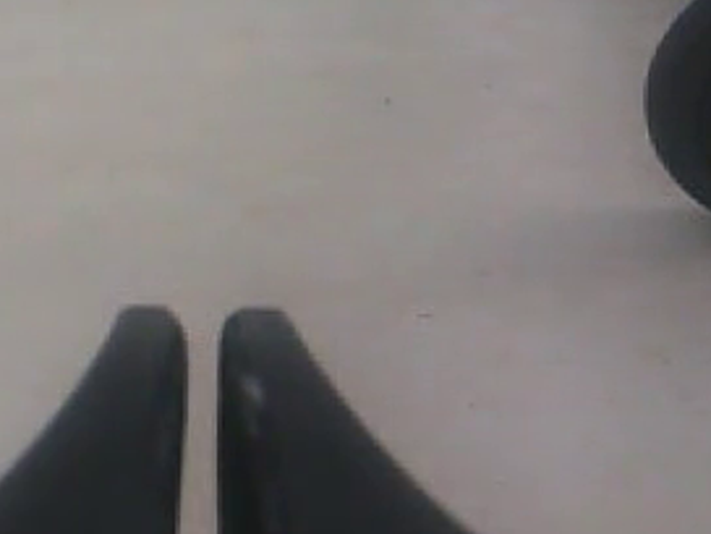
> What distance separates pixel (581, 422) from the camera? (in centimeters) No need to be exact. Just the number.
33
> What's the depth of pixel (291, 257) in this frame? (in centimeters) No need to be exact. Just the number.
38
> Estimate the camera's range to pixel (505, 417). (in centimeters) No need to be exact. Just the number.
34
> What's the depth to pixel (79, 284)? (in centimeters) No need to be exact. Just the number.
37
